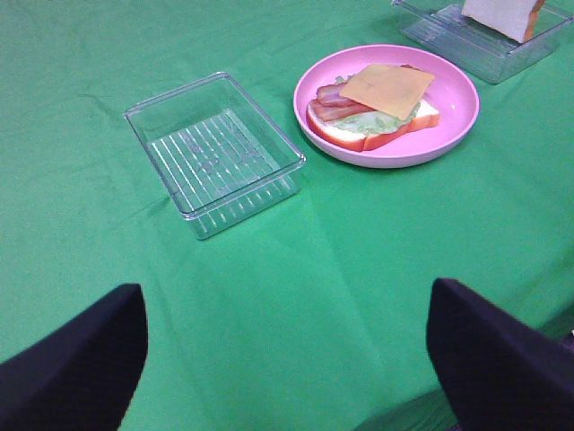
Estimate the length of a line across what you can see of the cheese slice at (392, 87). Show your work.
Actual size ≈ 8.4 cm
Edges: (357, 74), (421, 98)
Size in pixels = √((421 − 357)² + (98 − 74)²) = 68 px
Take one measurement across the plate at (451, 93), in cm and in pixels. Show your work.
Actual size ≈ 20.7 cm
Edges: (294, 105), (479, 105)
Size in pixels = 479 − 294 = 185 px
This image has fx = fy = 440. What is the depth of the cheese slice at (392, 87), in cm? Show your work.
Depth = focal length × actual size ÷ size in pixels = 440 × 8.4 ÷ 68 = 54.4 cm
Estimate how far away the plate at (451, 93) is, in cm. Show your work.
Depth = focal length × actual size ÷ size in pixels = 440 × 20.7 ÷ 185 = 49.2 cm
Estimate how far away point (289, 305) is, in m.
0.385
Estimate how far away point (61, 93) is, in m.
0.623
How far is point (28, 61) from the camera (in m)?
0.686
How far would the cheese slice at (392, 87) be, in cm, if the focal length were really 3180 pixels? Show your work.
Depth = focal length × actual size ÷ size in pixels = 3180 × 8.4 ÷ 68 = 392.8 cm
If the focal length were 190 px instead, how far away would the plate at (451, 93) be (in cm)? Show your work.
Depth = focal length × actual size ÷ size in pixels = 190 × 20.7 ÷ 185 = 21.3 cm
